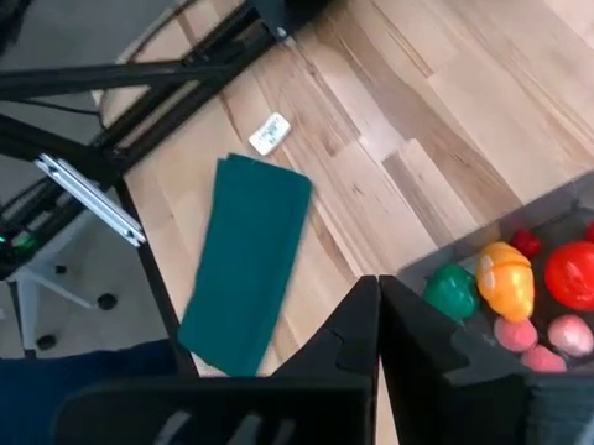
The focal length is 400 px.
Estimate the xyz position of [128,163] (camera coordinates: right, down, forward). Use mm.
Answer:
(-236, -83, 597)

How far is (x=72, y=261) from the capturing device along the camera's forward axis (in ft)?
6.245

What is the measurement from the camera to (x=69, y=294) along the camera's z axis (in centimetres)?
177.6

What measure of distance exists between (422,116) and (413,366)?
0.389 meters

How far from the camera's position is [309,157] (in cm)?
46.9

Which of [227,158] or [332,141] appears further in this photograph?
[227,158]

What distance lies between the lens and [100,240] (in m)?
1.845

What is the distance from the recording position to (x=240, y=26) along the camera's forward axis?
1.761ft

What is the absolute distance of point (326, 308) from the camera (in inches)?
16.76

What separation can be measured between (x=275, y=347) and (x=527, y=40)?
16.27 inches

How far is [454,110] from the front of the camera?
398 mm

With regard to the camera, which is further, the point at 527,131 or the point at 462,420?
the point at 527,131

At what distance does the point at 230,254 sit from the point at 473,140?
0.973 feet

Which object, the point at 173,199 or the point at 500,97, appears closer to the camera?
the point at 500,97

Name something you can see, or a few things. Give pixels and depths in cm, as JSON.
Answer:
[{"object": "red ball", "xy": [583, 275], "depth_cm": 28.3}, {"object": "produce", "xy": [521, 291], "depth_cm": 29.8}]

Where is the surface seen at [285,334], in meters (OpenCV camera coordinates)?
(-0.012, 0.122, 0.443)

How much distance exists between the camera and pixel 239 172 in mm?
495

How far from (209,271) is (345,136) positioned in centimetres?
22.6
